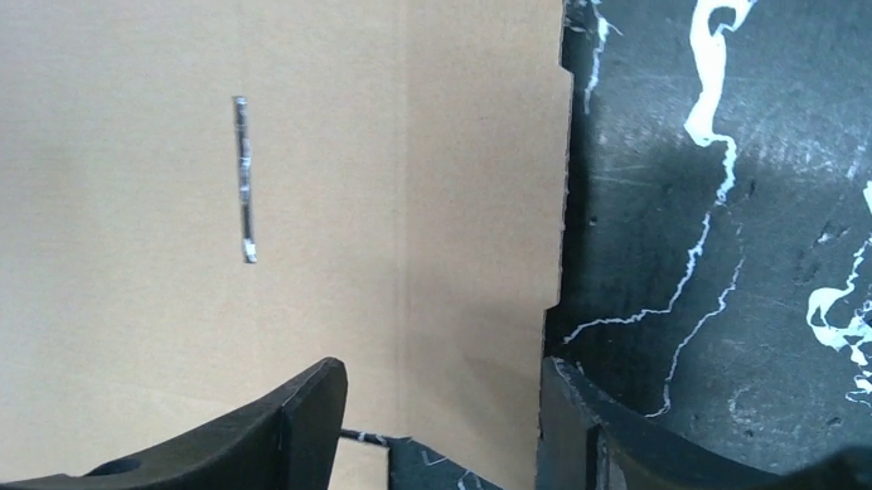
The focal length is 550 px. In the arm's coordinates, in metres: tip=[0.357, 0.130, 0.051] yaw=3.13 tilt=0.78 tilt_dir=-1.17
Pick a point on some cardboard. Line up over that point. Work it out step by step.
Cardboard: pixel (115, 331)
Going straight down, the gripper lands at: (480, 341)
Gap right in the image ~ -0.168 m
Gap up in the image ~ -0.010 m
Image right, in the arm's axes = (cos(yaw), sin(yaw)) = (cos(3.13), sin(3.13)) = (-1.000, 0.012)
Image up, in the arm's axes = (-sin(yaw), cos(yaw)) = (-0.012, -1.000)
Move = gap right * image right + gap up * image up = -0.168 * (-1.000, 0.012) + (-0.010) * (-0.012, -1.000) = (0.168, 0.008) m
Target = tip + move = (0.357, 0.130) + (0.168, 0.008) = (0.525, 0.138) m
Length of the move = sqrt(0.168**2 + 0.008**2) = 0.168 m
Lined up already (within 0.02 m)? 0.168 >= 0.02, so no
